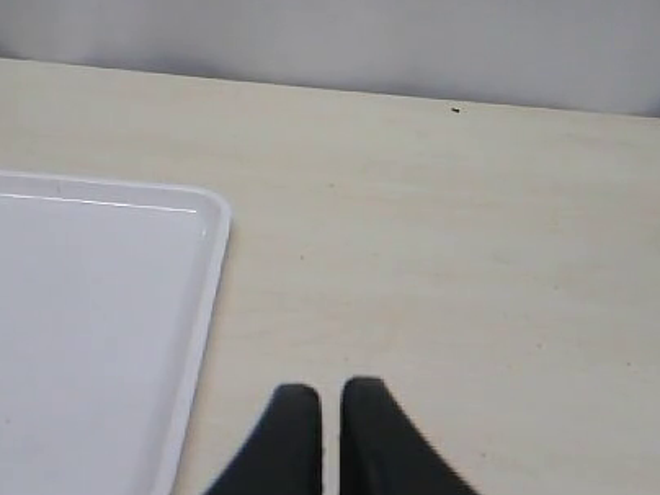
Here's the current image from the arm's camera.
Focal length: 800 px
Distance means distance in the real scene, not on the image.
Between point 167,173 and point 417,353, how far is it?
0.234 m
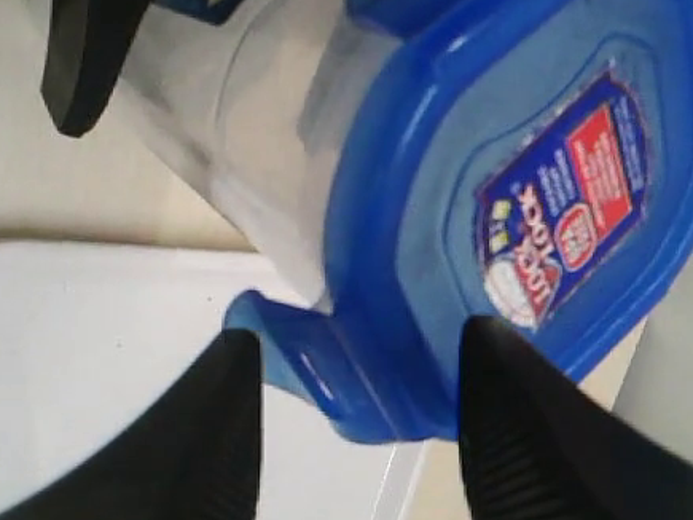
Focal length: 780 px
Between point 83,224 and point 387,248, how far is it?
0.179 m
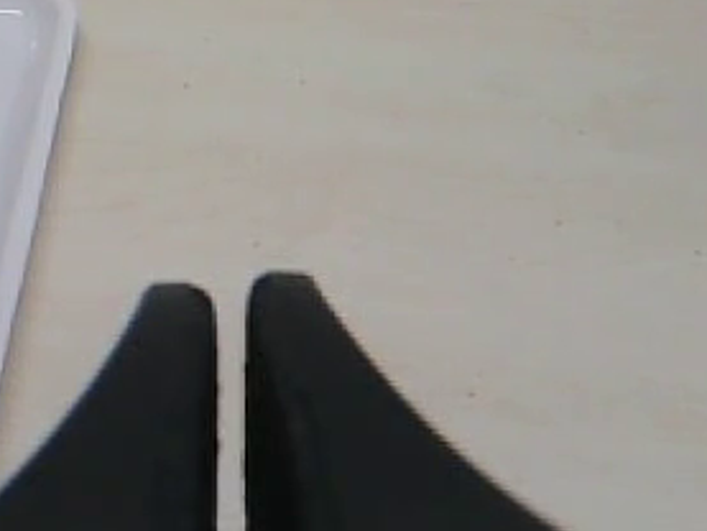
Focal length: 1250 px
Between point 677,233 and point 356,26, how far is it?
0.158 m
